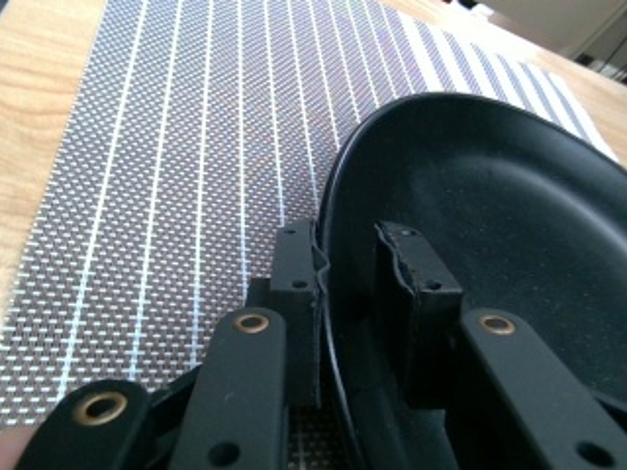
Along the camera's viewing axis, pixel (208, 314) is 10.6 cm out.
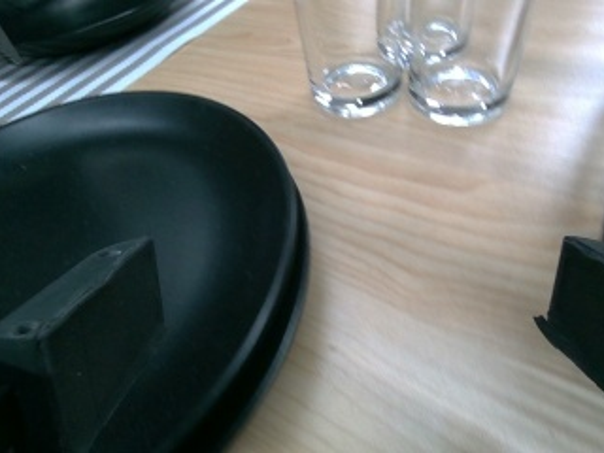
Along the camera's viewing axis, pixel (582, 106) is 21.9 cm out.
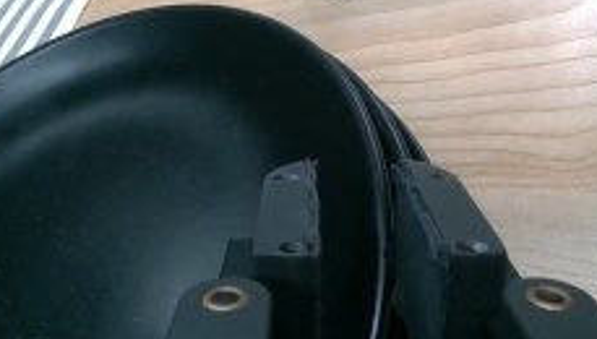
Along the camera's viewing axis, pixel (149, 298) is 15.6 cm out.
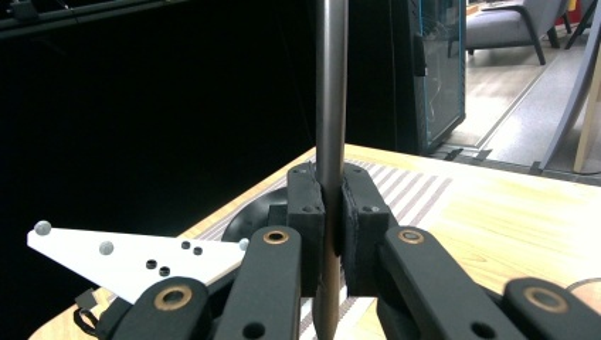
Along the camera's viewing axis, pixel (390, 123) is 146.0 cm out.
